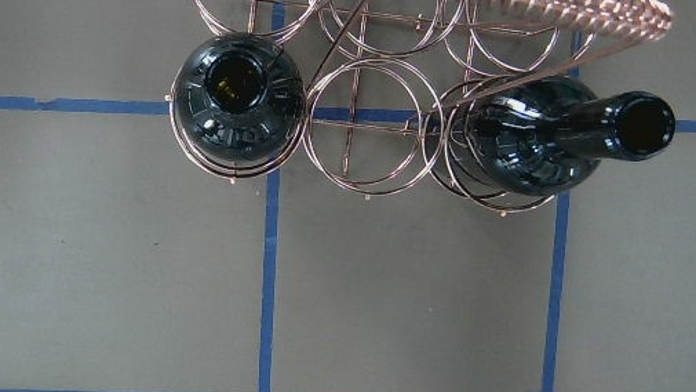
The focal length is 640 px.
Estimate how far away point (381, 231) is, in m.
0.518
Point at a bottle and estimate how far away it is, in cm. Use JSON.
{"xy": [237, 93], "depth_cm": 25.4}
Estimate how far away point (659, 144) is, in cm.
26.1
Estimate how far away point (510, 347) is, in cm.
53.0
